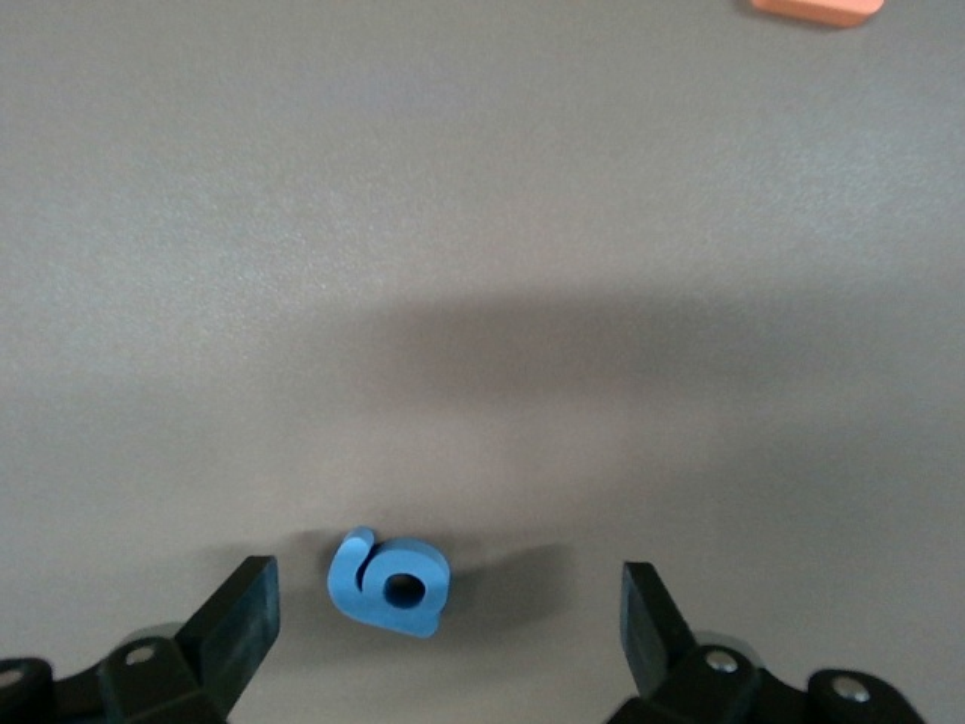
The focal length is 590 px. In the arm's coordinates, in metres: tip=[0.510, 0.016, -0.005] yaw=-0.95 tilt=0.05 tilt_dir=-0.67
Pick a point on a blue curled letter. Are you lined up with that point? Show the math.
Blue curled letter: at (389, 584)
Going straight down, the gripper lands at: (450, 589)
Error right in the picture ≈ -0.017 m
Error up in the picture ≈ 0.001 m
Picture right, in the arm's axes = (cos(yaw), sin(yaw)) = (cos(-0.95), sin(-0.95)) = (0.582, -0.813)
Picture up, in the arm's axes = (-sin(yaw), cos(yaw)) = (0.813, 0.582)
Move = error right × picture right + error up × picture up = -0.017 × (0.582, -0.813) + 0.001 × (0.813, 0.582) = (-0.009, 0.014) m
Target = tip + move = (0.510, 0.016) + (-0.009, 0.014) = (0.501, 0.030) m
Distance to move = √((-0.009)² + 0.014²) = 0.017 m
Lined up (within 0.02 m)? 0.017 < 0.02, so yes
